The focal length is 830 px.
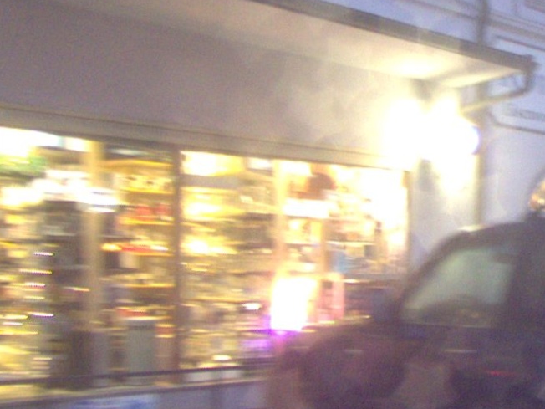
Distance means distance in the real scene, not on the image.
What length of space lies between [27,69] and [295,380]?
138 inches

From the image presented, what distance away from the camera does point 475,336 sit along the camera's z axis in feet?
14.5

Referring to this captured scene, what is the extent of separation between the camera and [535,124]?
10586mm

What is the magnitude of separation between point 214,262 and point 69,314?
1645 millimetres

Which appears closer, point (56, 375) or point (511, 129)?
point (56, 375)

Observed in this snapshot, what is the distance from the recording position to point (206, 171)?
8370 millimetres

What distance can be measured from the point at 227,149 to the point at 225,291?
175 cm

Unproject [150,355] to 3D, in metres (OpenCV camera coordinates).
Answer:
(-1.10, 1.36, 8.05)

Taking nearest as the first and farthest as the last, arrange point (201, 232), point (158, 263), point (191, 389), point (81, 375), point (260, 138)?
point (81, 375) → point (191, 389) → point (260, 138) → point (201, 232) → point (158, 263)

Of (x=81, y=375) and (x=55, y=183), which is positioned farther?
(x=55, y=183)

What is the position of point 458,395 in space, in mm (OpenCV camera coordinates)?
(1018, 1010, 4452)

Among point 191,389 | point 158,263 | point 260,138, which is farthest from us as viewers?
point 158,263

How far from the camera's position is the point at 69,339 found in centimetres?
781

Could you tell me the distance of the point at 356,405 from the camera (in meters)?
5.20

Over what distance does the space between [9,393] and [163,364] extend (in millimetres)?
1470

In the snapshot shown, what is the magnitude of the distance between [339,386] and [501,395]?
139cm

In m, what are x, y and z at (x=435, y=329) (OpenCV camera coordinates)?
(0.93, 0.69, 4.68)

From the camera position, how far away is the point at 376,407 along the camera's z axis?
16.4 feet

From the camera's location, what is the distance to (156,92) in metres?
8.06

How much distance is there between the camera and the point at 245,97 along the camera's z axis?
28.0 ft

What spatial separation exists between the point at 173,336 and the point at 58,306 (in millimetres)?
1052

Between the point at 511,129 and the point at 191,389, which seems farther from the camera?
the point at 511,129

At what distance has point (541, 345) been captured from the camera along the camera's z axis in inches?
156
